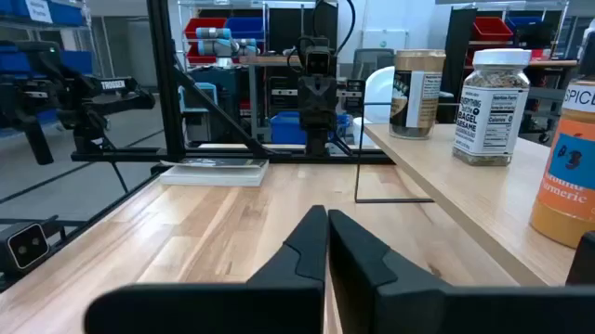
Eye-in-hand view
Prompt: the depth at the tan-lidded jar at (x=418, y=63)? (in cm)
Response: 36.4 centimetres

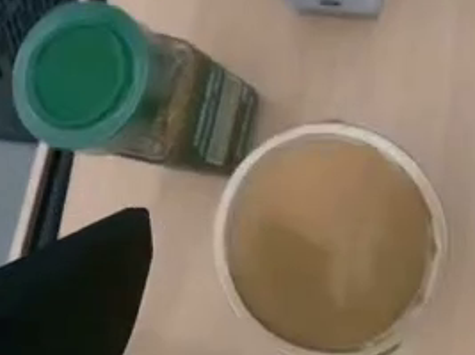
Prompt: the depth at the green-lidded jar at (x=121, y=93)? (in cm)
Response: 16.3 centimetres

